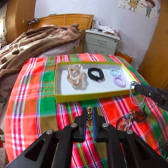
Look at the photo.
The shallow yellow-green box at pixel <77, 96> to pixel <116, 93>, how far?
Approximately 11.1 centimeters.
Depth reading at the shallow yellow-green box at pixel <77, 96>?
Approximately 18.7 centimeters.
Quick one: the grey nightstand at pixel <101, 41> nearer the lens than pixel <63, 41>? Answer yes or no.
No.
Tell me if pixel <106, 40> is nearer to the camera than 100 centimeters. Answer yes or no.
Yes.
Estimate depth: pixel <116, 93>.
Approximately 21.2 centimeters.
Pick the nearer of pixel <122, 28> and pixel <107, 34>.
Pixel <107, 34>.
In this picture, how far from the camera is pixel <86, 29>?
Approximately 104.3 centimeters.
